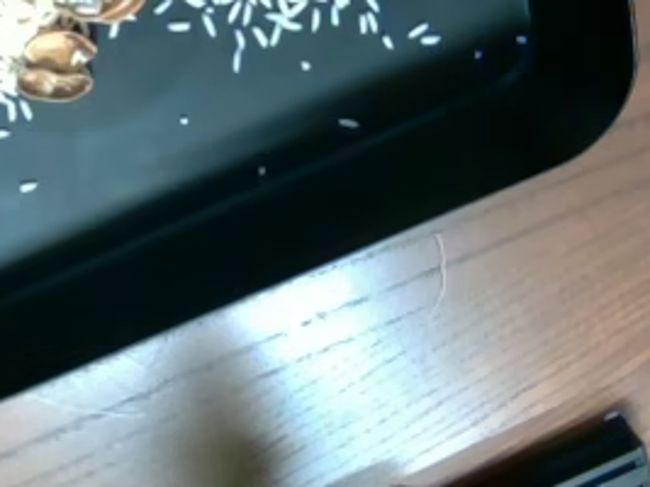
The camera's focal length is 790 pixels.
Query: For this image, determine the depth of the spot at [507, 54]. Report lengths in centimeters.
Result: 25.9 cm
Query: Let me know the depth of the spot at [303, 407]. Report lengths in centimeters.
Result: 32.2 cm
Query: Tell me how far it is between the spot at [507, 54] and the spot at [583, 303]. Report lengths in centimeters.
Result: 11.7 cm
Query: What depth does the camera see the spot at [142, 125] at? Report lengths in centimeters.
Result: 24.0 cm
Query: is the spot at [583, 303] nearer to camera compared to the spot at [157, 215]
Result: no
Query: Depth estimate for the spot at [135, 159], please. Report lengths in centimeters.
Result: 24.5 cm
